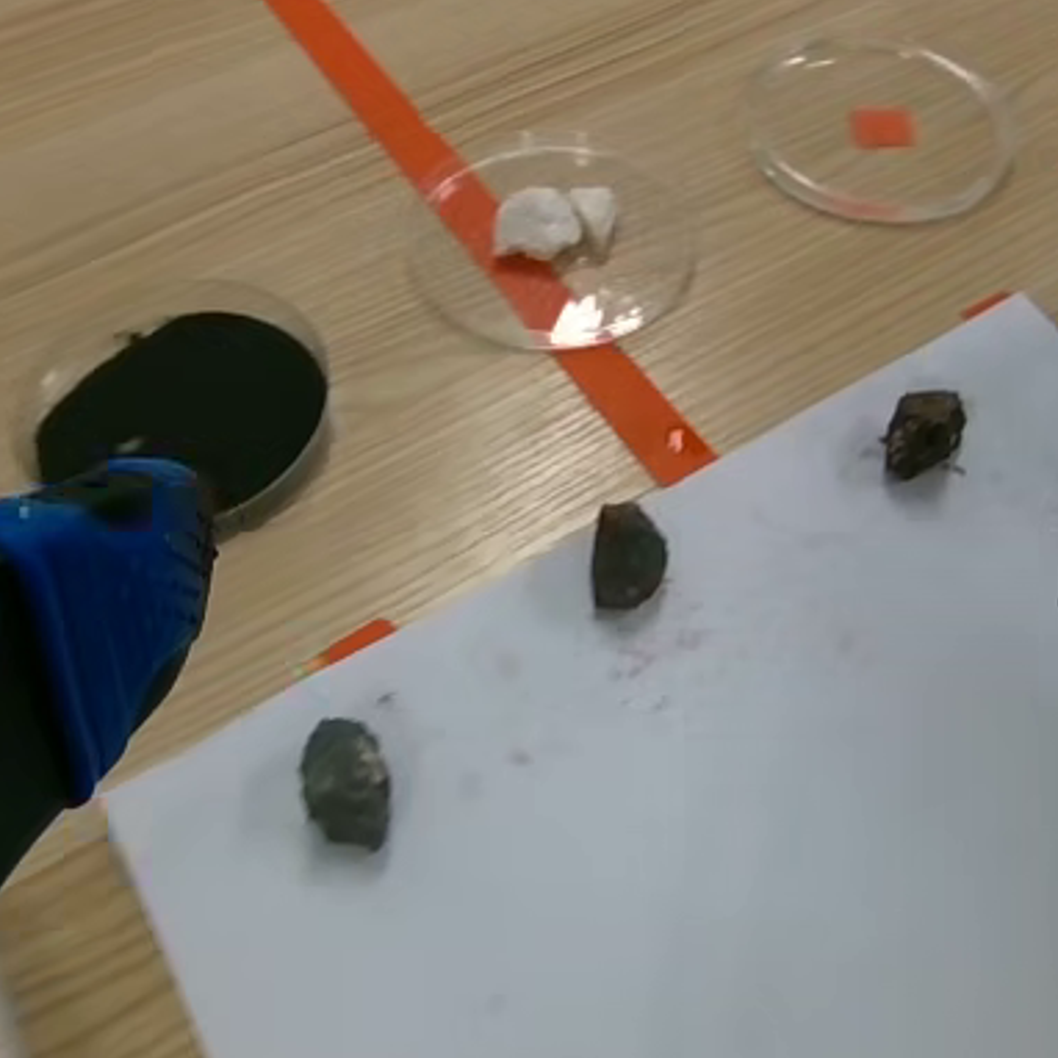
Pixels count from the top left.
Prompt: Length of the dark rock at pixel (344,771) (longest side)? [inches]
Response: About 1.1 in.

Prompt: What would you say the width of the dark rock at pixel (344,771) is? [inches]
Response: About 0.7 in.

Prompt: i need the depth for the dark rock at pixel (344,771)
[inches]
Response: About 9.4 in.

